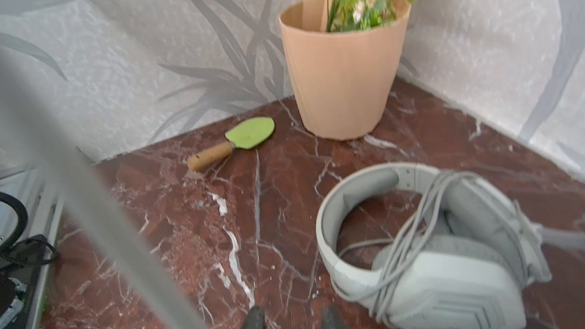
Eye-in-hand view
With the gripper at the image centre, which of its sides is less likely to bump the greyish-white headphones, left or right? left
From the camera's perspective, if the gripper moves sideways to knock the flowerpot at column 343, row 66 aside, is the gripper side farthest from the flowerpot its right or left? left
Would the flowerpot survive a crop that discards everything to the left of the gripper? yes
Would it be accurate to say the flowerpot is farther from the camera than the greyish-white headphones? yes
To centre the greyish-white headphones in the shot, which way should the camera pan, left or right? right
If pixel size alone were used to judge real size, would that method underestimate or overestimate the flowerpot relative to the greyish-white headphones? underestimate
